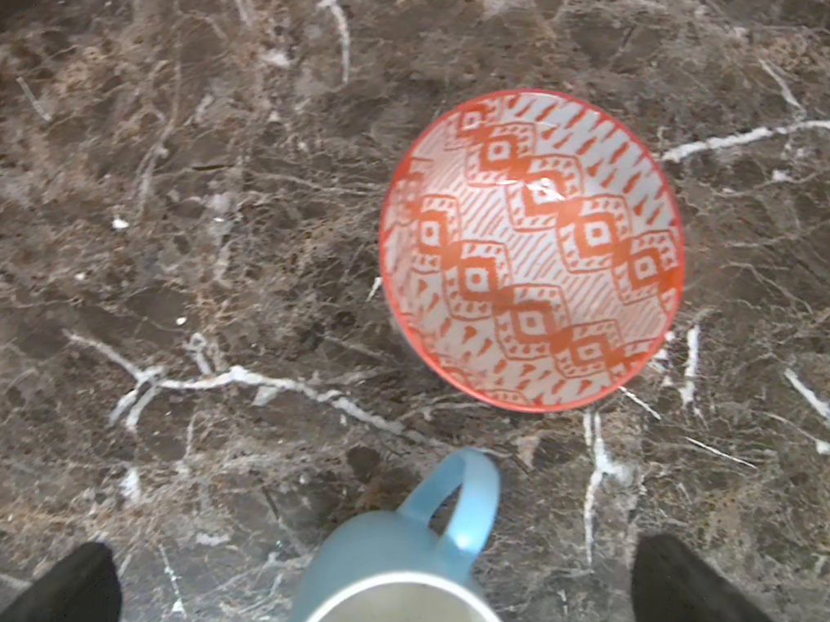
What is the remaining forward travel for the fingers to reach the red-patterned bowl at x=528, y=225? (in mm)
Around 174 mm forward.
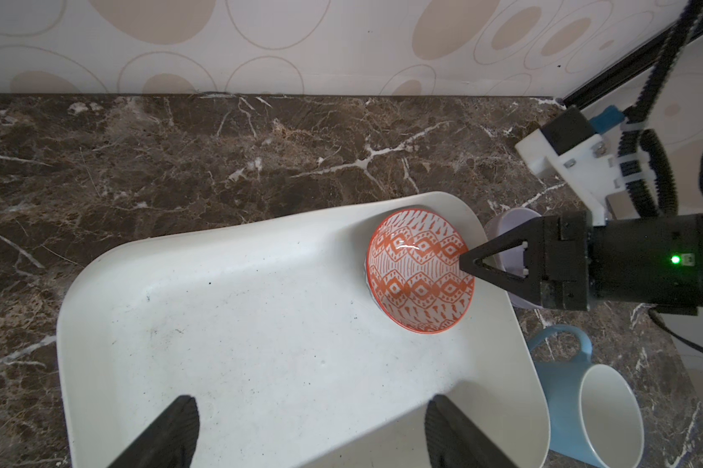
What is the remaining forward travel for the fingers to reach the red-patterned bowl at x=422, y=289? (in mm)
Around 193 mm forward.
